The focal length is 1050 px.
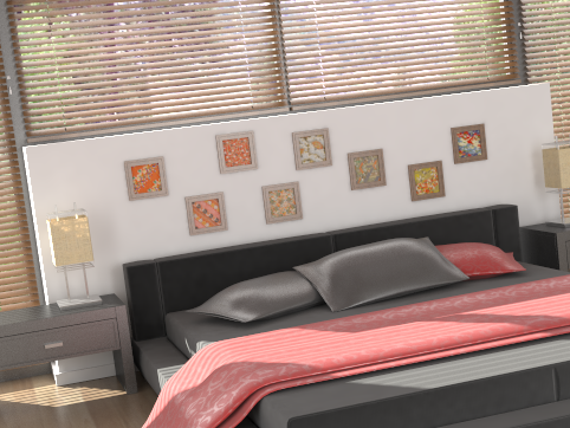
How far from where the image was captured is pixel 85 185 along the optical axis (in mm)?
5221

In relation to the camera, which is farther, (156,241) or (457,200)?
(457,200)

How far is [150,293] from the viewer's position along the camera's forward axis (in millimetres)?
5158

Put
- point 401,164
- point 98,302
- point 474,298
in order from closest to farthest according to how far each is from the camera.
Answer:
point 474,298
point 98,302
point 401,164

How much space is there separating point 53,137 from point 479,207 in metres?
2.34

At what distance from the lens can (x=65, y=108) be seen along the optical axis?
5.45 meters

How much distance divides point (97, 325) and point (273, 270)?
38.4 inches

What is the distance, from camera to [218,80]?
18.8 ft

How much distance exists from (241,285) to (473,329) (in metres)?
1.35

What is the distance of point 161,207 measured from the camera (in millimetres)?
5338

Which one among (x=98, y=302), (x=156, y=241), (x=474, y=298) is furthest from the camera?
(x=156, y=241)

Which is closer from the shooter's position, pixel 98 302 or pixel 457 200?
pixel 98 302

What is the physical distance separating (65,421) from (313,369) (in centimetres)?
151

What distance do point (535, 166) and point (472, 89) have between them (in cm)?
59

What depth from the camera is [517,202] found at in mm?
5916

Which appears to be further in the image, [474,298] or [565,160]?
[565,160]

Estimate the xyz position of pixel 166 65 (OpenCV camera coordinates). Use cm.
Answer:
(-63, -78, 557)

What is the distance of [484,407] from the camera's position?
335 cm

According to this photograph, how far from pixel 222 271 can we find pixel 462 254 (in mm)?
1192

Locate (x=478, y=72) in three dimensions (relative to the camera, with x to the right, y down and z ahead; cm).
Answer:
(112, -82, 611)

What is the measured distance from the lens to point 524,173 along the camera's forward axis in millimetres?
5918

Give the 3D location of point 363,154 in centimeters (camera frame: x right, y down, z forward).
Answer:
(42, -32, 562)

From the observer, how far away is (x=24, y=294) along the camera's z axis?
5500mm
